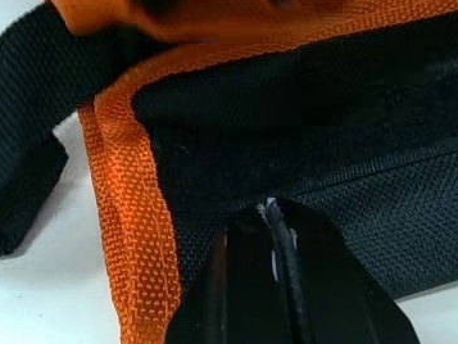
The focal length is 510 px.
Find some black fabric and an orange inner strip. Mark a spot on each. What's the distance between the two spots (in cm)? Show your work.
Black fabric: pixel (352, 126), depth ≈ 10.6 cm
Orange inner strip: pixel (137, 226), depth ≈ 9.5 cm
Offset across the image ≈ 4.8 cm
Depth offset = 10.6 - 9.5 = 1.1 cm
Distance = √(offset across the image² + depth offset²) = √(4.8² + 1.1²) = 4.9 cm
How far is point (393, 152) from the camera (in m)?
0.102
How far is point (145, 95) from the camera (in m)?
0.108
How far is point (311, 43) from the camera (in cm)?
11.3
